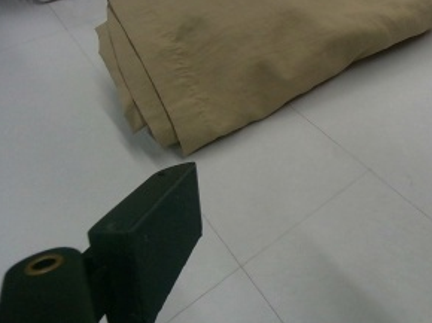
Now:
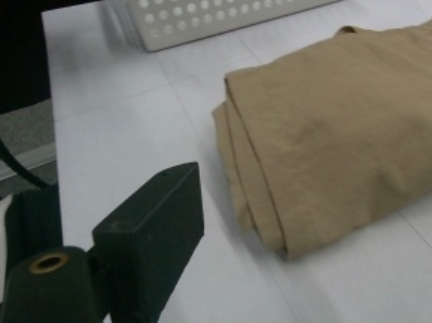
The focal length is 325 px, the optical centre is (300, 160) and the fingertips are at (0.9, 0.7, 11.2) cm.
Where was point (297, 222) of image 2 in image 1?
[185, 113]
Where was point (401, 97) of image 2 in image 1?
out of view
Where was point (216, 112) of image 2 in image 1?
[99, 28]
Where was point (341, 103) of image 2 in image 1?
[219, 2]
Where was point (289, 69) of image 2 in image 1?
out of view
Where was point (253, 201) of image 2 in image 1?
[138, 96]
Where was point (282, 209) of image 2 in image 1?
[168, 100]
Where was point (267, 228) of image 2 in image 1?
[155, 121]
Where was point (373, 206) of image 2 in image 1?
[260, 95]
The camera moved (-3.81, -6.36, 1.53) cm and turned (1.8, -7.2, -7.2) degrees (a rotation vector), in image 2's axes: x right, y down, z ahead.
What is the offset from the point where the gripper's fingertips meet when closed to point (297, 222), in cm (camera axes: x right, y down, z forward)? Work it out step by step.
Match in image 1: (185, 113)
Lens distortion: small
Without the rotation = (185, 113) rotated by (-1.8, 7.2, 7.2) degrees = (235, 114)
Disparity in y = 114 − 222 = -108 px
Pixels from centre = 114 − 160 = -46 px
Depth = (focal length × move down − pixels from centre × move ahead) / disparity = (325 × (-6.36) − (-46) × 1.53) / (-108) = (-2067 − (-70.38)) / (-108) = -1996.62 / (-108) = 18.5 cm
Right of the camera = (x − centre x) × depth / focal length = (297 − 300) × 18.5 / 325 = -0.2 cm
Down from the camera = (y − centre y) × depth / focal length = (222 − 160) × 18.5 / 325 = 3.5 cm
From the fingertips = (right, down, depth) − fingertips = (-0.2, 3.5, 18.5) − (0.9, 0.7, 11.2) = (-1.1, 2.8, 7.3) cm
Is that point where the fingertips would close? no
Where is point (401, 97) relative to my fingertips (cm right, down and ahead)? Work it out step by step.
Match in image 1: out of view, so can't triangulate
Depth ≈ 20.4 cm
Right of the camera = (x − centre x) × depth / focal length = (401 − 300) × 20.4 / 325 = 6.3 cm
Down from the camera = (y − centre y) × depth / focal length = (97 − 160) × 20.4 / 325 = -4.0 cm
From the fingertips = (right, down, depth) − fingertips = (6.3, -4.0, 20.4) − (0.9, 0.7, 11.2) = (5.4, -4.7, 9.2) cm
Is that point where the fingertips would close? no
